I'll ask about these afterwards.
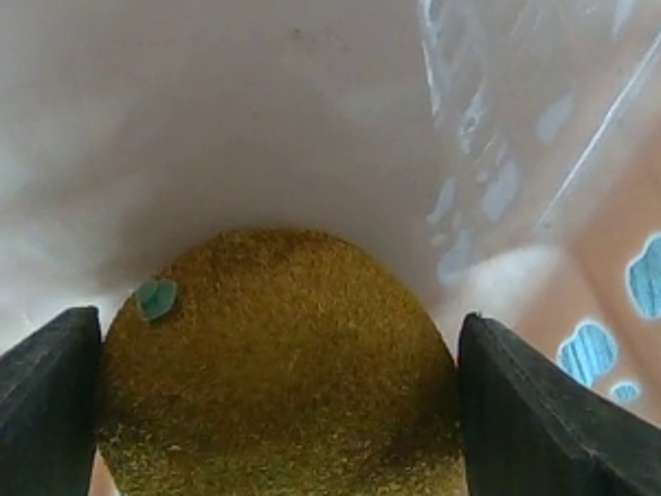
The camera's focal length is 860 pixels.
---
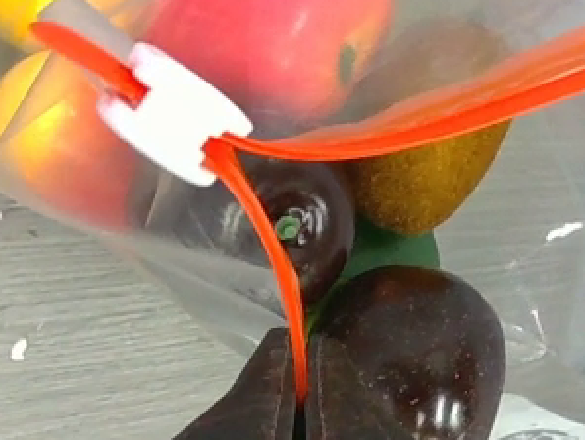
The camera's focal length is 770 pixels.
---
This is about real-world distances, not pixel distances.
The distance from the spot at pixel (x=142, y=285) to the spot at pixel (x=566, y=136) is 25.9 centimeters.
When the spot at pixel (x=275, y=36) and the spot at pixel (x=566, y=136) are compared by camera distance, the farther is the spot at pixel (x=566, y=136).
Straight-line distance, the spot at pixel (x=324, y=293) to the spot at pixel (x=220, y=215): 4.0 centimeters.
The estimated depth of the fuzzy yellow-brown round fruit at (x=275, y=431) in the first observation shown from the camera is 12.1 centimeters.
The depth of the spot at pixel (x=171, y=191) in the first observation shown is 14.4 centimeters.
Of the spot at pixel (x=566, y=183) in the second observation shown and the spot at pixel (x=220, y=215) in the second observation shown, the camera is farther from the spot at pixel (x=566, y=183) in the second observation shown.
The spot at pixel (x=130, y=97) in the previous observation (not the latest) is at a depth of 13.0 centimeters.
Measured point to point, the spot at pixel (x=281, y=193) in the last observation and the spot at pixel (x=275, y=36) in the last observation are 5.7 centimeters apart.
